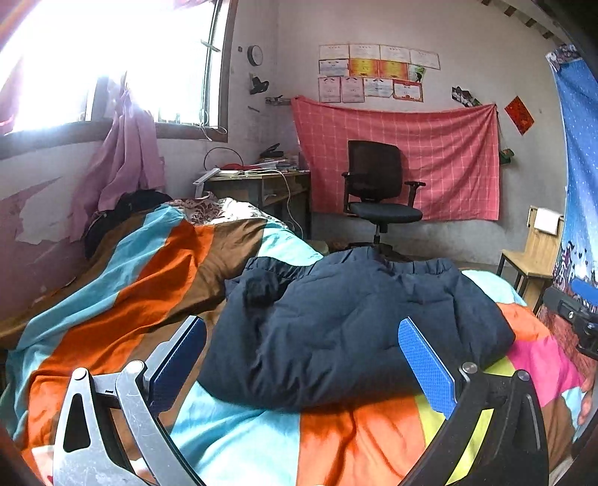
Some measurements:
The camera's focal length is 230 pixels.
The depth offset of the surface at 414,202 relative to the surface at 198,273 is 123.5cm.
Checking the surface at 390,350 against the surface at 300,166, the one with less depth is the surface at 390,350.
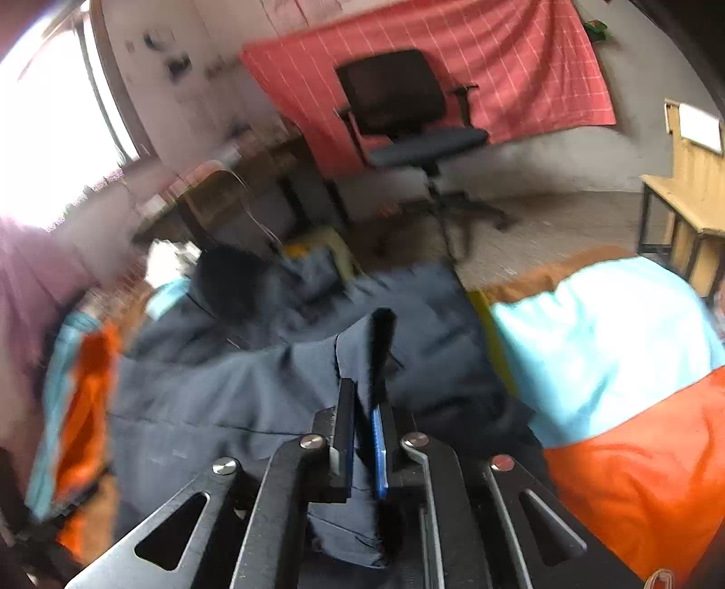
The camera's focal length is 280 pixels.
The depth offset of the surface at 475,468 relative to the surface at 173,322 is -27.5cm.
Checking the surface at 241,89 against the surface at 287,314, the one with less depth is the surface at 287,314.
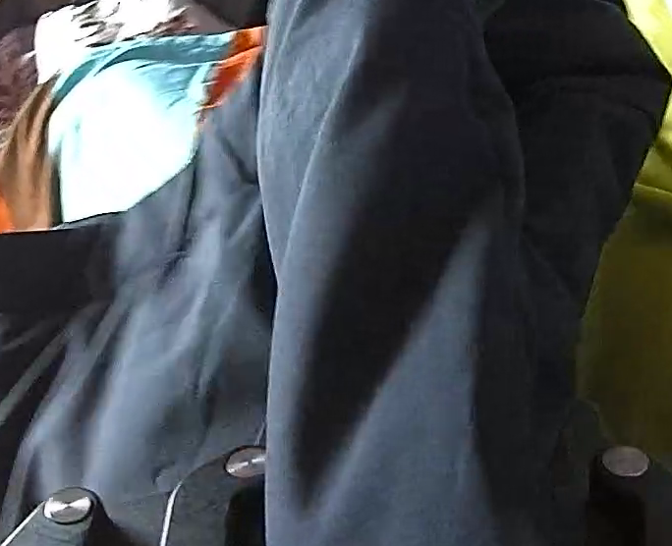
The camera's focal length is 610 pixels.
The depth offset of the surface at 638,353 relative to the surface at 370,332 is 8.8cm.
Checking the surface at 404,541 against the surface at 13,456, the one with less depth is the surface at 404,541.
